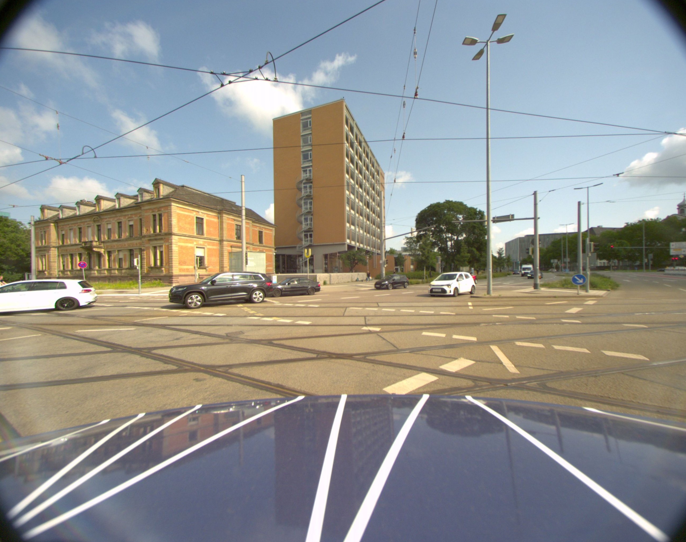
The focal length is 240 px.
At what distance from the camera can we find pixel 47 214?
41.8 m

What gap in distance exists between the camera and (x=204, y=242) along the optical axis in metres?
33.7

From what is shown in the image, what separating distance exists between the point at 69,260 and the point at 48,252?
4884 millimetres

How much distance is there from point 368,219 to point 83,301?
204 feet

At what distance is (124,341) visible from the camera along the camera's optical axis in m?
6.06

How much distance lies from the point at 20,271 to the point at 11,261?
2.38m

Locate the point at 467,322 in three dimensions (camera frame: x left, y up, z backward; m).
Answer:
(-3.84, -1.58, -7.39)

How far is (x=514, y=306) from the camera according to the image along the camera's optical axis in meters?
10.5

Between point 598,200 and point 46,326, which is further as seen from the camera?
point 598,200

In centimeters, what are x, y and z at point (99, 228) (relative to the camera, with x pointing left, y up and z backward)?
(3743, 649, -3757)

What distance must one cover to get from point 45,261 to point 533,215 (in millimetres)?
68904

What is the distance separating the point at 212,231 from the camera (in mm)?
35013

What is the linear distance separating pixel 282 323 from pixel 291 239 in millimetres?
49958

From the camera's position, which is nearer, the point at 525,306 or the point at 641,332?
the point at 641,332

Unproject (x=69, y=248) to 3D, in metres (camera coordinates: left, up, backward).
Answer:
(44.79, 3.63, -40.05)

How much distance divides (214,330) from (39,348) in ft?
11.8

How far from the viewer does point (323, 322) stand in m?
7.96

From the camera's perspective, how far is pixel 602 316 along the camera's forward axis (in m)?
7.92

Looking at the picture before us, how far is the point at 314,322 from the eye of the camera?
26.0ft

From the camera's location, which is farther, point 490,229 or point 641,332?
point 490,229

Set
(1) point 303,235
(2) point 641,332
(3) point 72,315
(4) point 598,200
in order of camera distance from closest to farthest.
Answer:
(2) point 641,332, (3) point 72,315, (4) point 598,200, (1) point 303,235

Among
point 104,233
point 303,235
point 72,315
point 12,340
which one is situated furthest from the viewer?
point 303,235

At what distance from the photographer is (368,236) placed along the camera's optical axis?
67.2 m
